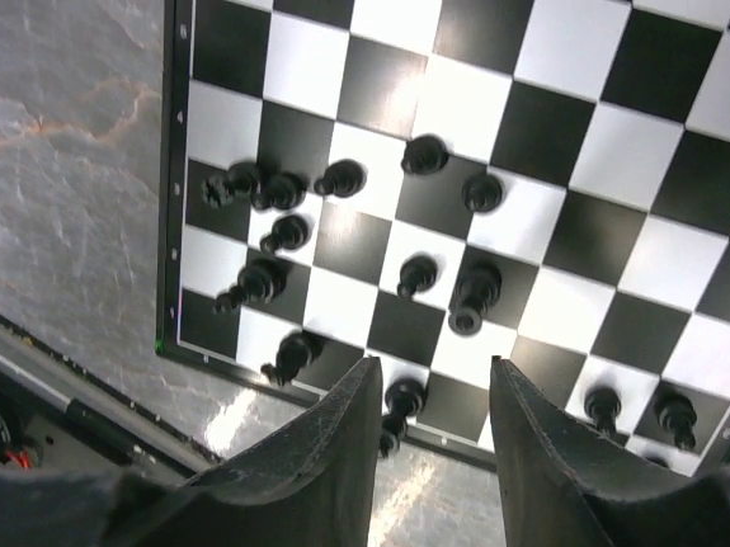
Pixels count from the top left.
Q: Suppose the image were accidentally flipped top-to-bottom. On which side of centre would the chessboard at (684, 145) then be, right or left?
A: right
Q: Cropping away the half of the image without the black pawn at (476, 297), which half would be kept, left or right?
A: right
